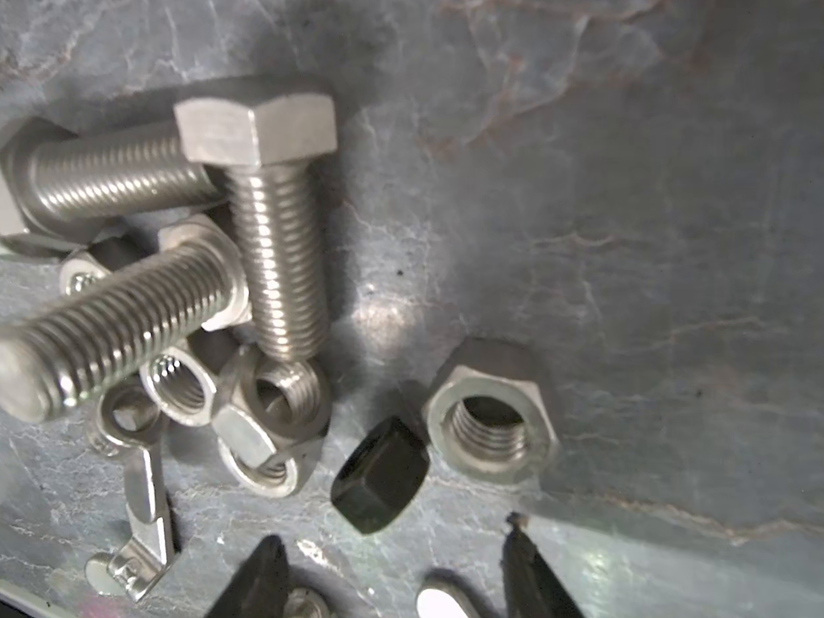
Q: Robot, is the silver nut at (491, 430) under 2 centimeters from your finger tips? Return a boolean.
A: False
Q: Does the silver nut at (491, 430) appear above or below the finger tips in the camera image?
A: Above
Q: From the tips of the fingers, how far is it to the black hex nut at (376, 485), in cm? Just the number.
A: 1.7
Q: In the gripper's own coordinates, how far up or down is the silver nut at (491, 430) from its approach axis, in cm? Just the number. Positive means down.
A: -2.2
